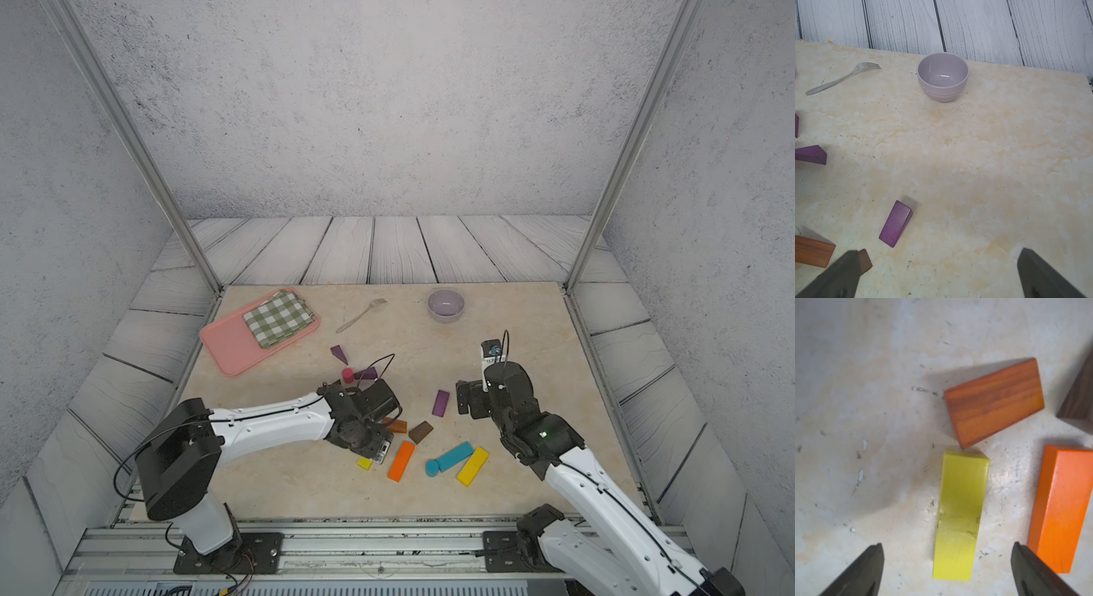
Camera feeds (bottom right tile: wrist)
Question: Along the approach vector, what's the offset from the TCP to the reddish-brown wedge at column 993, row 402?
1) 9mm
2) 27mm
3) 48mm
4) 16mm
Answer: 2

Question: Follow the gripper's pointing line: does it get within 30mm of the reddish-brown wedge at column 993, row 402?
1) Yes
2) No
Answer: 2

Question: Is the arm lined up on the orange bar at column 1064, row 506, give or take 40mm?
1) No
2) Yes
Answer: 1

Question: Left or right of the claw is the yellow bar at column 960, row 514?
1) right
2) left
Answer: 1

